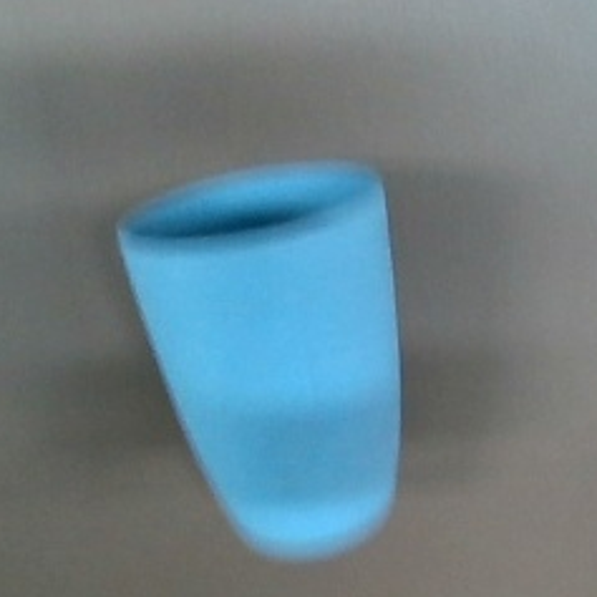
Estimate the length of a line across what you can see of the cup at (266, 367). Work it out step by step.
True span ~ 7.1 cm
Endpoints: (171, 399), (394, 325)
Apparent span = sqrt((394 - 171)**2 + (399 - 325)**2) = 235 px
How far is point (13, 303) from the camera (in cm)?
32.0
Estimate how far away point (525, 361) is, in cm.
32.5
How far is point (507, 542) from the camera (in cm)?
34.8
